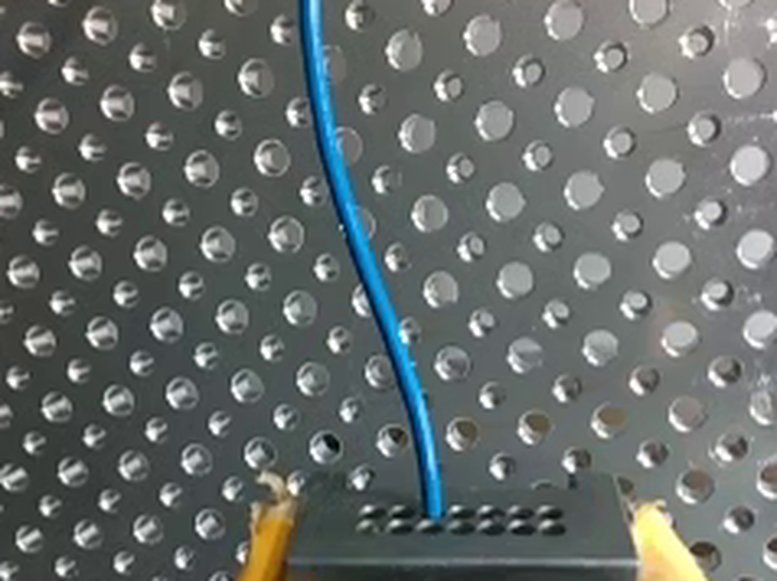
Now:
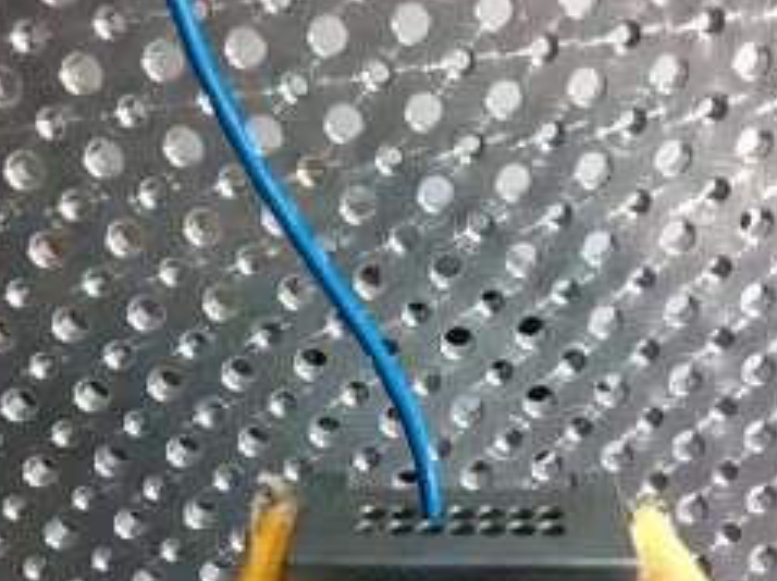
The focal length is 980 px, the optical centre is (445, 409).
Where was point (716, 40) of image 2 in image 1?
out of view
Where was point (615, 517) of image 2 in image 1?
on the gripper
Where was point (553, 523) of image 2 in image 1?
on the gripper
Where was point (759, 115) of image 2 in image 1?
out of view
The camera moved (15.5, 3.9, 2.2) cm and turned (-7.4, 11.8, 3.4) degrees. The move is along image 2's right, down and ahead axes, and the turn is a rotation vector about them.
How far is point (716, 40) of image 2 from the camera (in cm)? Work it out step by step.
In image 1: out of view, so can't triangulate
Estimated depth ~ 23.8 cm
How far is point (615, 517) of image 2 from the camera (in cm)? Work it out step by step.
In image 1: it moves with the camera, so can't triangulate
Estimated depth ~ 12.0 cm
